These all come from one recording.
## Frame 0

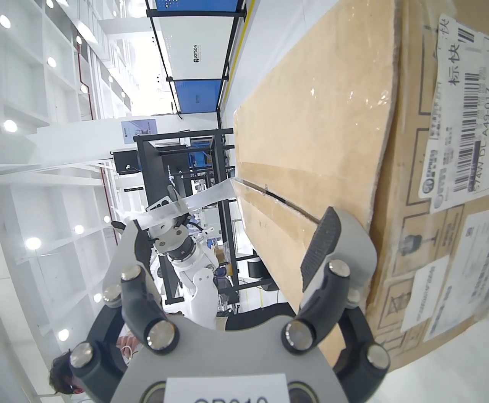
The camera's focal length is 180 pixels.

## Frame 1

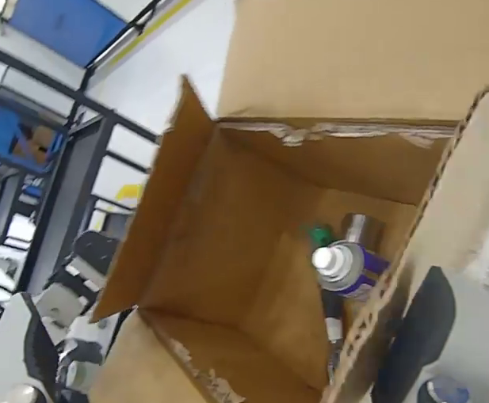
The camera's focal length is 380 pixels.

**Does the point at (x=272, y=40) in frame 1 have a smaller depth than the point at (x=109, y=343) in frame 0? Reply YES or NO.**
NO

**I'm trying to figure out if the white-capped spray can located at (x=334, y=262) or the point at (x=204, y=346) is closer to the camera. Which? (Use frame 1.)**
white-capped spray can located at (x=334, y=262)

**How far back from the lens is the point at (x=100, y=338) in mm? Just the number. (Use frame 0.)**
64

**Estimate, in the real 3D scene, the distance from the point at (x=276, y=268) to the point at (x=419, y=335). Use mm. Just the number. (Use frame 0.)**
131

